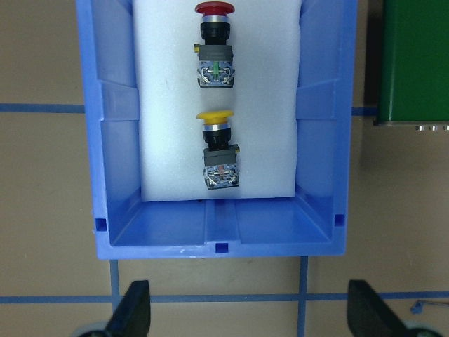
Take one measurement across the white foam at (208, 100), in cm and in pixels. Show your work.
Physical size ≈ 16.6 cm
Opposite edges: (140, 100), (295, 100)
Size in the image = 295 - 140 = 155 px
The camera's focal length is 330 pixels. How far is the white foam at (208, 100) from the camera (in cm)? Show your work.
Depth = focal length · physical size / size in the image = 330 · 16.6 / 155 = 35.3 cm
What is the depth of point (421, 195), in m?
0.409
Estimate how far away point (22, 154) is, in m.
0.381
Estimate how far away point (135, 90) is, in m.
0.331
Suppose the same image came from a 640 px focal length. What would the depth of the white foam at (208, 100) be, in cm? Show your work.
Depth = focal length · physical size / size in the image = 640 · 16.6 / 155 = 68.5 cm
